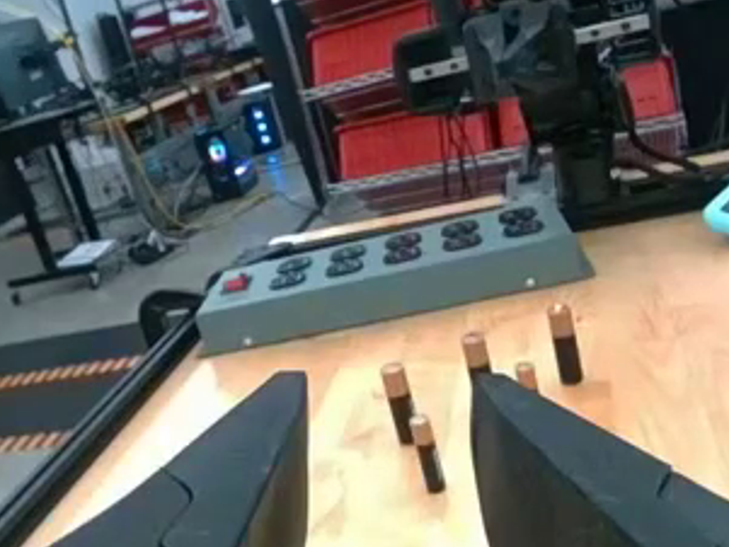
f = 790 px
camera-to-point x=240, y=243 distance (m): 4.3
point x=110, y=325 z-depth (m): 3.6
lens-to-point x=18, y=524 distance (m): 0.5
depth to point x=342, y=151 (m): 2.8
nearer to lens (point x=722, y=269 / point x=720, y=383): point x=720, y=383
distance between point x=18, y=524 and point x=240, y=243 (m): 3.9
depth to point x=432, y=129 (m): 2.6
